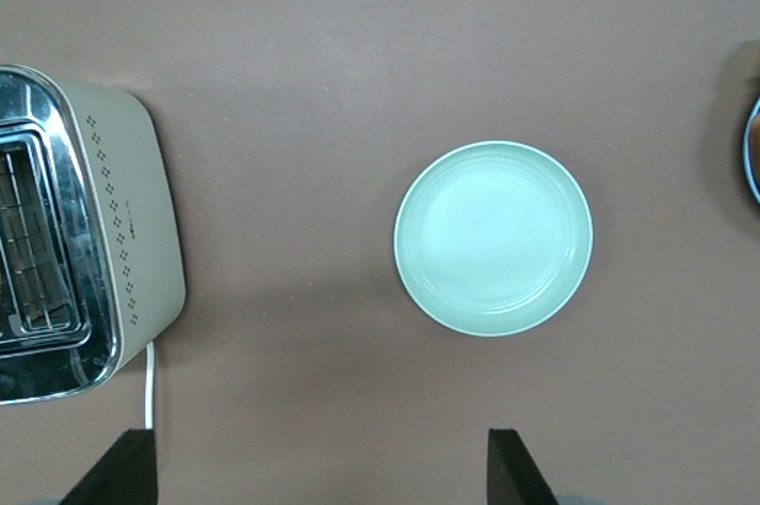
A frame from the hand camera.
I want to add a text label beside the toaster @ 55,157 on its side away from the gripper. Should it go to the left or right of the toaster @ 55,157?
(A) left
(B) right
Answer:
(A)
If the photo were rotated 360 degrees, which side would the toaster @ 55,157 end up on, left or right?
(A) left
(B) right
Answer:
(A)
